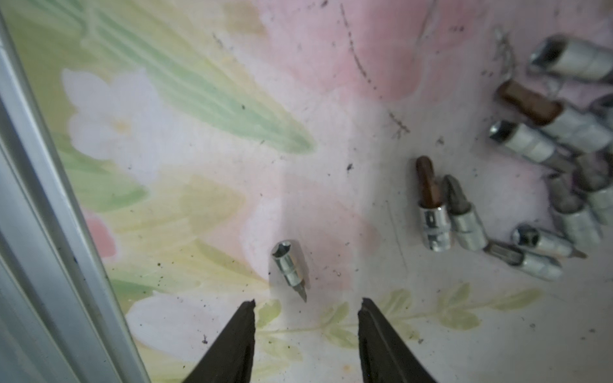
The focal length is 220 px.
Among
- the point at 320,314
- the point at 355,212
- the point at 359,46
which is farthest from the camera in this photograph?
the point at 320,314

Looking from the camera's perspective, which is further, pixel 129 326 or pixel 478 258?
pixel 129 326

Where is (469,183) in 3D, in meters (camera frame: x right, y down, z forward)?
(0.068, -0.003, 0.091)

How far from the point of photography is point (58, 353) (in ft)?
0.457

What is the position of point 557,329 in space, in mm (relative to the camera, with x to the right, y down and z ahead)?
(142, 73, 126)

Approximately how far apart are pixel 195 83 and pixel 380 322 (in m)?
0.105

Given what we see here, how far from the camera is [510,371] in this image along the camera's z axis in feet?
0.466

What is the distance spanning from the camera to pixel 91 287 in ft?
0.385

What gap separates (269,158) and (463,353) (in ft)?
0.523

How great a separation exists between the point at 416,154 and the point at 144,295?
153mm

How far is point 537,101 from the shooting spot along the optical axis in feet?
0.236

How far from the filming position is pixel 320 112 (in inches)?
3.20

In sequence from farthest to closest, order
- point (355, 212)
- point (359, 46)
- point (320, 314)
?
point (320, 314)
point (355, 212)
point (359, 46)

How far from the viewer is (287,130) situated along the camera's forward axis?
8.4 cm

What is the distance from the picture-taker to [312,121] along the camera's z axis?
83mm

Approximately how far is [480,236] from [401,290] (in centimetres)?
4.5

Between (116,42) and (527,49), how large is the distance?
139 mm

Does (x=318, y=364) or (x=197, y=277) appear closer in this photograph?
(x=197, y=277)

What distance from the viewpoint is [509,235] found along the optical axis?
0.330ft

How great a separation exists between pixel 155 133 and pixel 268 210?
0.175ft

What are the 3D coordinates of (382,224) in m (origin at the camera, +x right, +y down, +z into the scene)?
(0.034, 0.014, 0.100)

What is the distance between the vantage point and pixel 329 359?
5.51 inches
